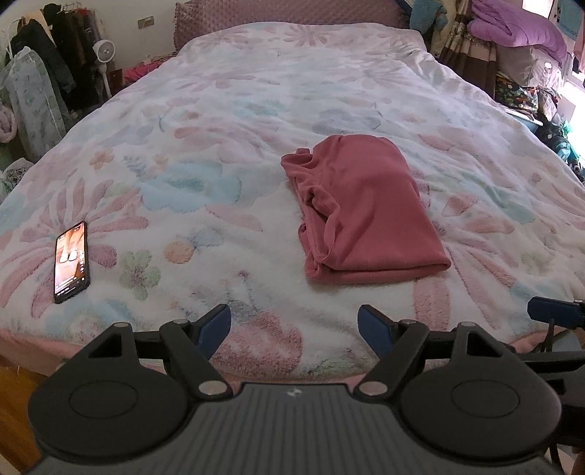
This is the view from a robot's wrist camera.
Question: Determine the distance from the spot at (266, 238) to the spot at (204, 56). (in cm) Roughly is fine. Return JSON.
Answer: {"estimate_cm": 158}

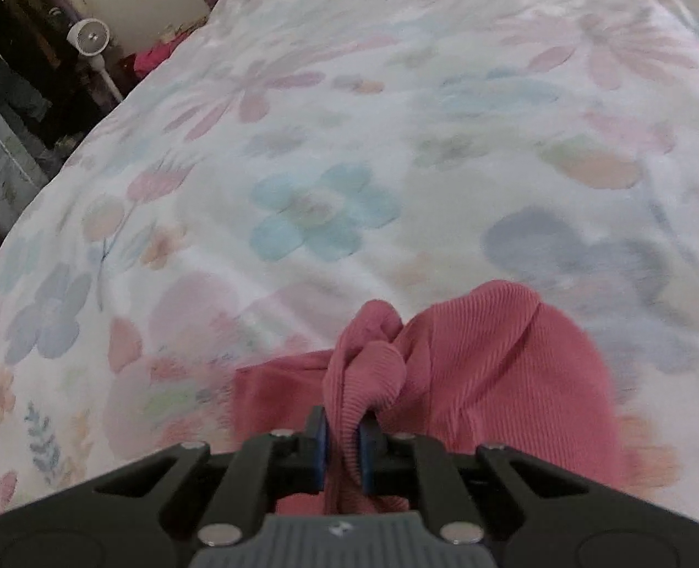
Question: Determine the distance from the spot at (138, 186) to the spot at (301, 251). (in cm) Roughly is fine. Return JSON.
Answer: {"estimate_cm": 35}

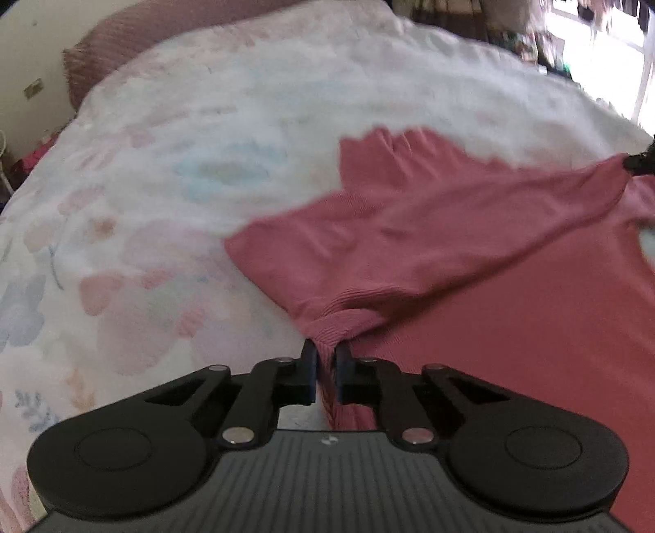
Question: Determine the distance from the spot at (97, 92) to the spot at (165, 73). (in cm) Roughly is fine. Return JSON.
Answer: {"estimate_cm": 45}

